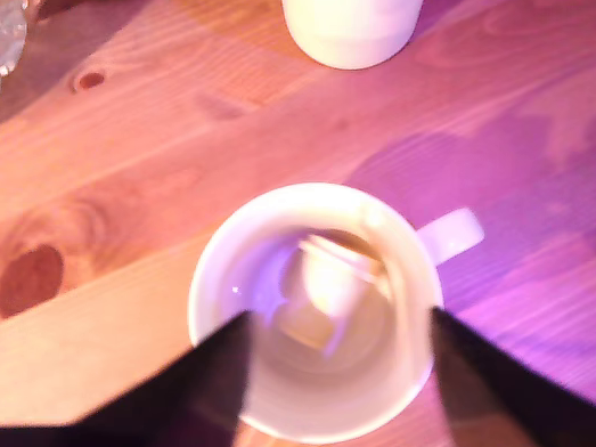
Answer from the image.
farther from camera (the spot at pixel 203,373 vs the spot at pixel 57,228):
The spot at pixel 57,228
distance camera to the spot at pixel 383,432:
23 cm
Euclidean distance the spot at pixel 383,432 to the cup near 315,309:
6 cm
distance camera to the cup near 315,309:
23 cm
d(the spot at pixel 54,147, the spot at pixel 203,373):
20 cm
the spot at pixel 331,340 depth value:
23 cm
